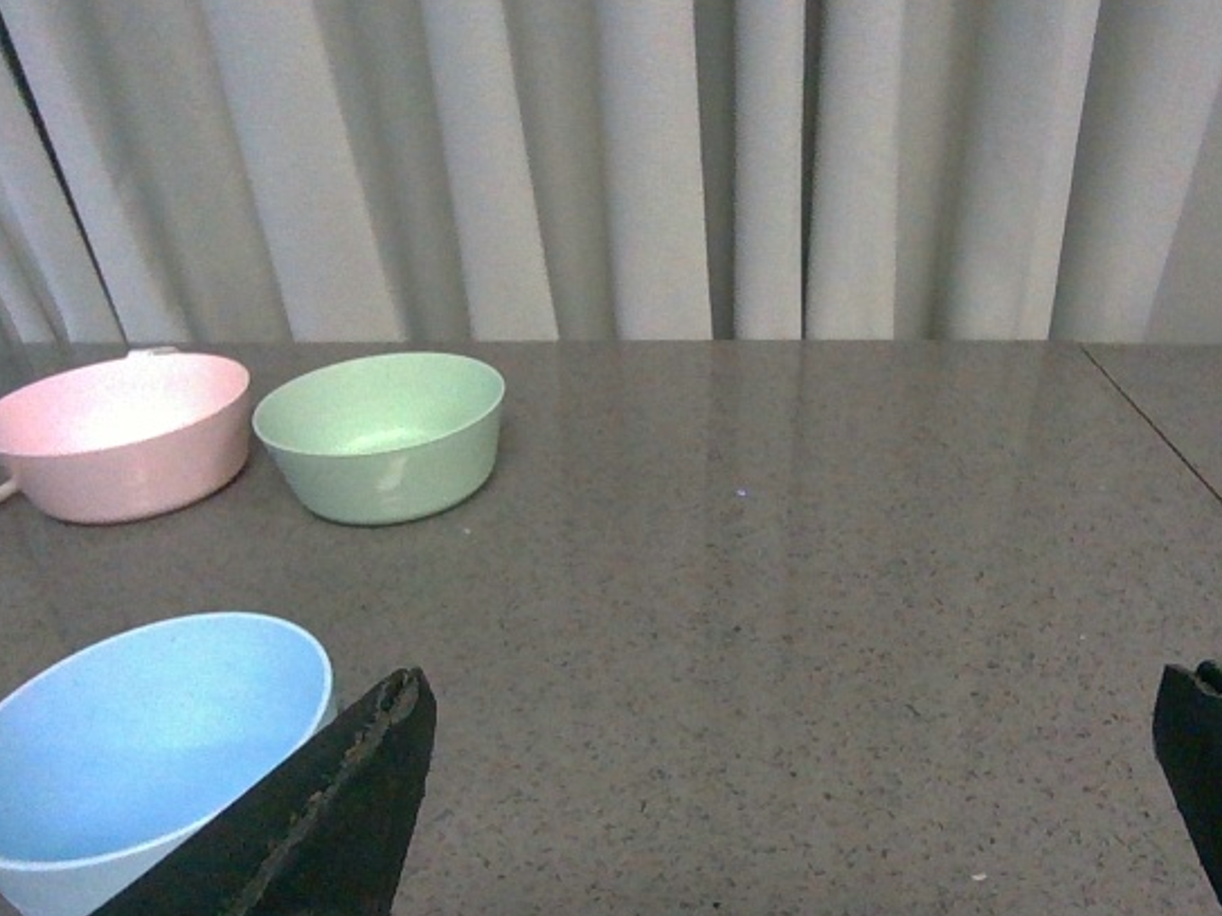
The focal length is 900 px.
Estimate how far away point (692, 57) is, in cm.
54.8
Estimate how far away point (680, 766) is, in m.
0.293
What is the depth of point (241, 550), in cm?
40.8
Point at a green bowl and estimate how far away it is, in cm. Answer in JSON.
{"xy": [412, 458], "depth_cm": 40.1}
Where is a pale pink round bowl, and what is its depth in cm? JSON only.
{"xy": [138, 412], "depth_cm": 49.3}
